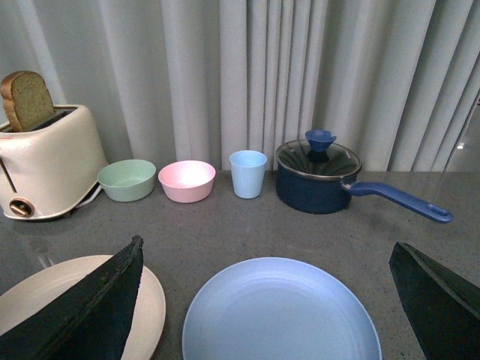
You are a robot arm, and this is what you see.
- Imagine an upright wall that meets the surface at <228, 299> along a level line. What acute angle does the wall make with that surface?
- 71 deg
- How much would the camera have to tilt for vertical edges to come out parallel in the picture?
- 31 deg
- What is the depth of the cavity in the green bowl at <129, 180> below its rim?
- 0.04 m
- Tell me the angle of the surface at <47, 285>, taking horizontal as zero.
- 32 deg
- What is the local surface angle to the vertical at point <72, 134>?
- 5 deg
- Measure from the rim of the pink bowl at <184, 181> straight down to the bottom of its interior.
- 0.04 m
